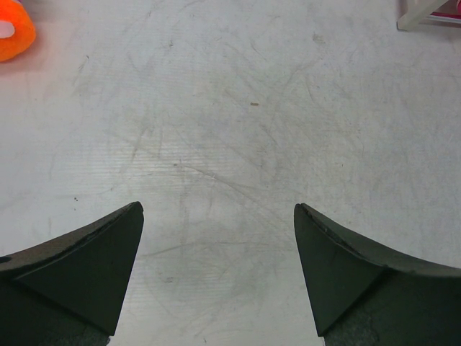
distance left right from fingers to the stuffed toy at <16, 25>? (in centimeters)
Left 20.2 centimeters
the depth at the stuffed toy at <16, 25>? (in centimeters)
27.0 centimeters
